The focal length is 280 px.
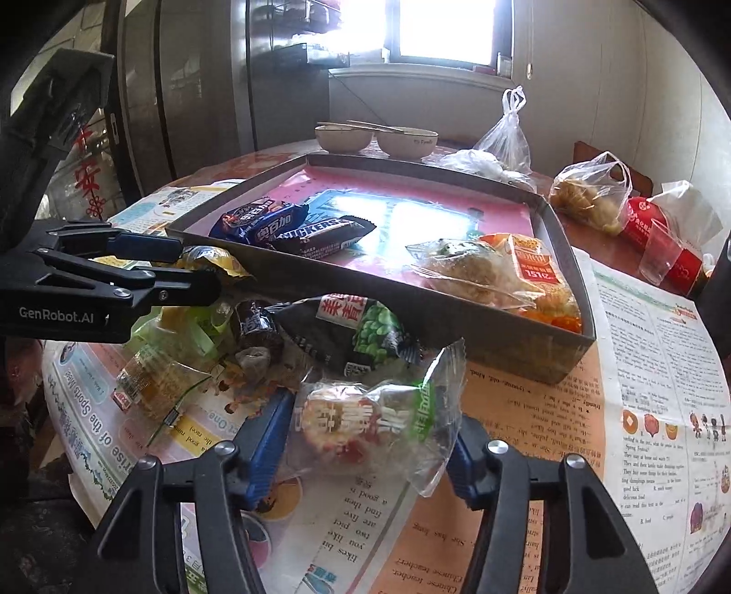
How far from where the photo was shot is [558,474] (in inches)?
2.38

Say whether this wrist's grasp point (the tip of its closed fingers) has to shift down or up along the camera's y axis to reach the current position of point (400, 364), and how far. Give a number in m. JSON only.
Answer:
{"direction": "up", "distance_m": 0.019}

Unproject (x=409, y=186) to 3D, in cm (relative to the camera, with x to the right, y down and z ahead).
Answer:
(5.5, -15.6, 29.9)

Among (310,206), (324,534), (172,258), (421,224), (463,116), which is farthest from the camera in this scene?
(463,116)

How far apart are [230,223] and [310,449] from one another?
177 millimetres

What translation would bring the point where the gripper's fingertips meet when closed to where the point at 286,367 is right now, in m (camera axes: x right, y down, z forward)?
(-0.039, -0.013, 0.006)

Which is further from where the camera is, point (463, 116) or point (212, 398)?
point (463, 116)

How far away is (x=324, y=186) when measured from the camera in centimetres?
29.9

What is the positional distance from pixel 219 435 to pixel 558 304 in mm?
182

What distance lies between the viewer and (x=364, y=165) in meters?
0.310

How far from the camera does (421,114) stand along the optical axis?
3.341 ft

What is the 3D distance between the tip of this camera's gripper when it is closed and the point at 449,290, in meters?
0.067

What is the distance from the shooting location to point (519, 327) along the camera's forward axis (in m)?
0.114

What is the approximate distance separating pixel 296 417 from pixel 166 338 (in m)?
0.087

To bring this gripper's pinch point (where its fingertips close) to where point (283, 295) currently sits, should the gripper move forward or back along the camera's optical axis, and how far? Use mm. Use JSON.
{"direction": "forward", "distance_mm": 42}

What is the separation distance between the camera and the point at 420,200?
0.271m

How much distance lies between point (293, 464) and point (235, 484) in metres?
0.037

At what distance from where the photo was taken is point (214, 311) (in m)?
0.139

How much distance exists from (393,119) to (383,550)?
4.744 ft

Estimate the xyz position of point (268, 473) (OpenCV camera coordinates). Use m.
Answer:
(-0.030, 0.049, 0.076)

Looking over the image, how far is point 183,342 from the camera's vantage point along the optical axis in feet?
0.415

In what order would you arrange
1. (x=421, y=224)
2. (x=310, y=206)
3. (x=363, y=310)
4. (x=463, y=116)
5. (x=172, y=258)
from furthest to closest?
(x=463, y=116) > (x=310, y=206) > (x=421, y=224) > (x=172, y=258) > (x=363, y=310)

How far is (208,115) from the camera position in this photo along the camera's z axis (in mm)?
677

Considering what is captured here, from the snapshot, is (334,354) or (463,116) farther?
(463,116)

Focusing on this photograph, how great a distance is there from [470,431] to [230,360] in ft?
0.410

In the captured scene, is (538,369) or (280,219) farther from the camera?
(280,219)

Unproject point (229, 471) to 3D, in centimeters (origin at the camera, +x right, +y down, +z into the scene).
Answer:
(-3.8, 4.4, 6.5)
